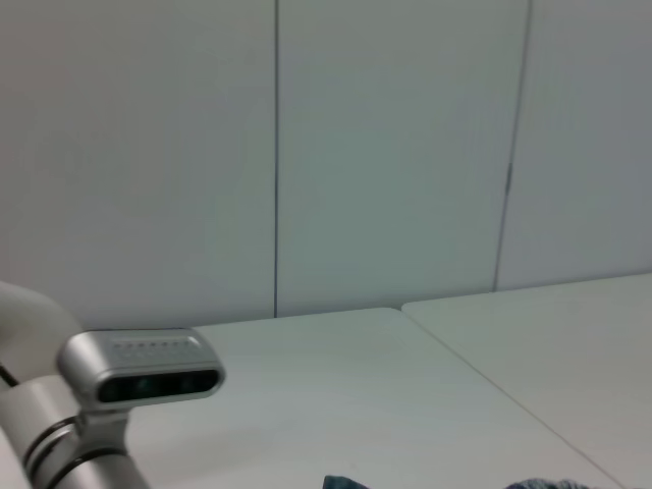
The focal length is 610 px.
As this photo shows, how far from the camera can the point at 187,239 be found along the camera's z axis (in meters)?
0.775

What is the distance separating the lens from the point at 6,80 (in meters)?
0.652

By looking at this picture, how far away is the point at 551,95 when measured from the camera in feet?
2.924

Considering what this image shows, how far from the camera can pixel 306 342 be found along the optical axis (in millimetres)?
784

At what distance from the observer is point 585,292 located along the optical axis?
0.982 m

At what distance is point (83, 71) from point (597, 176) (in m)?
0.749

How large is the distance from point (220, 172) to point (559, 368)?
0.472m

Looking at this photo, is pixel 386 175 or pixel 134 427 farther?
pixel 386 175

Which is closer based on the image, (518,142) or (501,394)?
(501,394)

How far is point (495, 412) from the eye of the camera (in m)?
0.645

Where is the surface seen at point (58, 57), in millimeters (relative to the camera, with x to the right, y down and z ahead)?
(-291, -200, 662)

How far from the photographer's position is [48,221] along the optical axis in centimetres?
71.3

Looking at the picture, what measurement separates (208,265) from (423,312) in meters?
0.313

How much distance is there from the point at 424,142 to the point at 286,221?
0.218 metres

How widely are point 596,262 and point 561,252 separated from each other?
0.260 ft

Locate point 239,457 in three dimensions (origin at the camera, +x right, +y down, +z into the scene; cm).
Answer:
(-8.4, 19.0, 55.7)

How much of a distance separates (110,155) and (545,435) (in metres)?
0.555

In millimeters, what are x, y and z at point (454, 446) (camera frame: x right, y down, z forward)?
(115, 189, 585)

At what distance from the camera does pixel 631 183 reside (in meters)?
1.000

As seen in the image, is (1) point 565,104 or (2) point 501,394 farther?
(1) point 565,104

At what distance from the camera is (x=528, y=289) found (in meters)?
0.991
